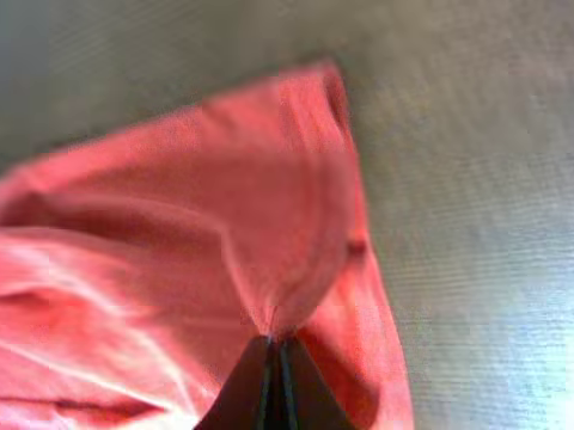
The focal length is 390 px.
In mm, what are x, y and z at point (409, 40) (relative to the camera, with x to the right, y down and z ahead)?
(41, -58, 129)

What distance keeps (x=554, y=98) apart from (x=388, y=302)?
8.4 cm

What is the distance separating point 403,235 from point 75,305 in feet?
0.521

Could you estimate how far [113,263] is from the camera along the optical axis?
0.576 ft

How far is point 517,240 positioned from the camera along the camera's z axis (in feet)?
0.416

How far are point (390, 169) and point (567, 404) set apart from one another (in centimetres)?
9.6

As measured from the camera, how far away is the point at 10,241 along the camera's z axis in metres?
0.195

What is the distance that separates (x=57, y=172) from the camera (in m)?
0.187

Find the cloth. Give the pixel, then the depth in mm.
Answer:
(171, 263), 167 mm

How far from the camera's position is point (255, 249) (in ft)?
0.501

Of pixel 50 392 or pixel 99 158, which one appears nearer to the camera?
pixel 99 158

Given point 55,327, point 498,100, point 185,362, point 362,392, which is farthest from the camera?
point 55,327

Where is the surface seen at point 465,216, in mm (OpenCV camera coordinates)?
(60, 1, 131)

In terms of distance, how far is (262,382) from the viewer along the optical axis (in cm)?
6.9

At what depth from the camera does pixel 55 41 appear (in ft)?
0.601

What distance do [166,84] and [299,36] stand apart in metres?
0.061

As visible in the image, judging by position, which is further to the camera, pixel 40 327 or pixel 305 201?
pixel 40 327

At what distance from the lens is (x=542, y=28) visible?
0.117 meters
